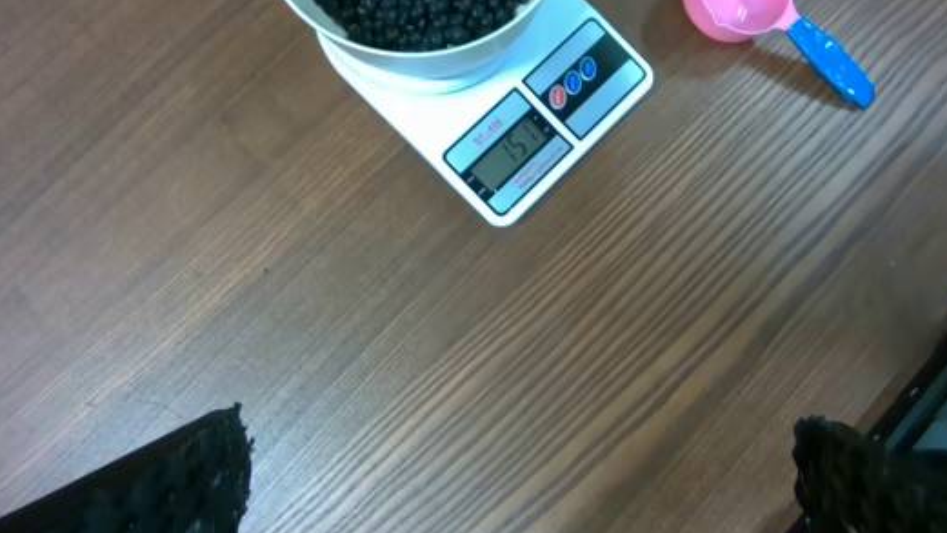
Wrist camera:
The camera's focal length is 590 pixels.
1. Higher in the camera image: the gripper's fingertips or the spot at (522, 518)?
In the camera image, the gripper's fingertips appear higher than the spot at (522, 518).
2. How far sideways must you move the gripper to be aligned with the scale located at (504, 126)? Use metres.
0.02 metres left, roughly.
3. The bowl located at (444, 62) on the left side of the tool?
Yes
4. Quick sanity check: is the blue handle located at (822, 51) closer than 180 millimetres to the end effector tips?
No
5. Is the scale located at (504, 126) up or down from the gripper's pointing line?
It's down.
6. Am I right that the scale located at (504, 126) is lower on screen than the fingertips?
No.
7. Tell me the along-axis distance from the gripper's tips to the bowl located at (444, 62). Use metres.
Still 0.25 metres.
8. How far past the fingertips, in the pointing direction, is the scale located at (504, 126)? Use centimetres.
Estimated 30 centimetres.
